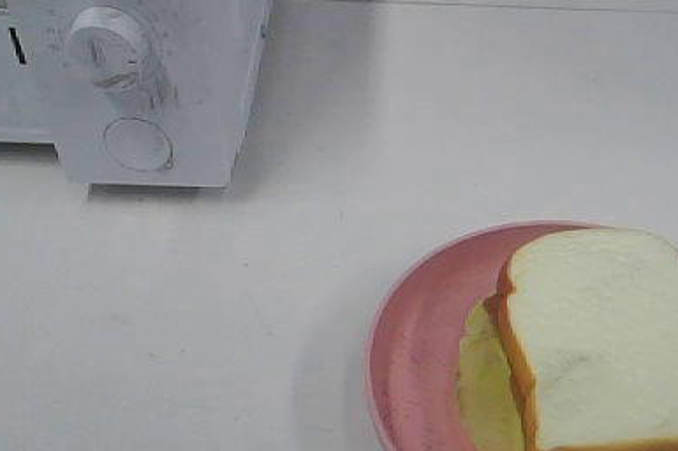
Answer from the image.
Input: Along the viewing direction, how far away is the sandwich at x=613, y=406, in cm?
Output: 37.9cm, roughly.
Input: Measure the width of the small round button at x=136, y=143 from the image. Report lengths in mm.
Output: Something like 35mm.
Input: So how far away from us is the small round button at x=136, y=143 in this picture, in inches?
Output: That's 19.2in.
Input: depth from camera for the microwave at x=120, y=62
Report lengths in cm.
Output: Estimated at 43.2cm.
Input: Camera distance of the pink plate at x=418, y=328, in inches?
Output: 17.9in, roughly.
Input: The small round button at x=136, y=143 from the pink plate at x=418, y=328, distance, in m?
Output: Approximately 0.190m.
